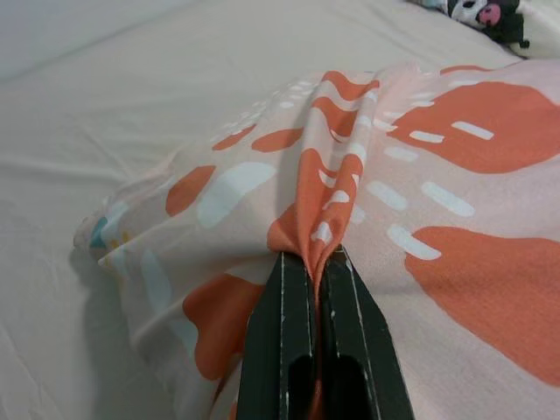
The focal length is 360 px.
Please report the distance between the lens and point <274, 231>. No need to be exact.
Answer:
11 cm
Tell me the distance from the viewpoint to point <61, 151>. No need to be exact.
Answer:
58 cm
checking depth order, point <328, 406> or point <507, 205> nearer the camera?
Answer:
Point <328, 406>
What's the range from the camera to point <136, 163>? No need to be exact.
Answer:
57 cm
